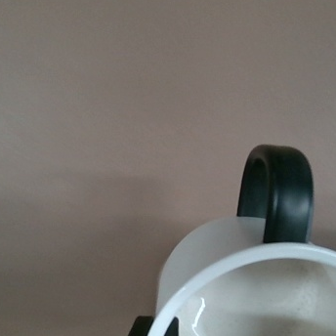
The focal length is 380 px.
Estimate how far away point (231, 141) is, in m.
0.313
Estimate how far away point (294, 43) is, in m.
0.310
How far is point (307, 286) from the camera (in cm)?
18.5
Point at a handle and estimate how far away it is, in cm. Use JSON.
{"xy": [278, 191], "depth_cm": 12.3}
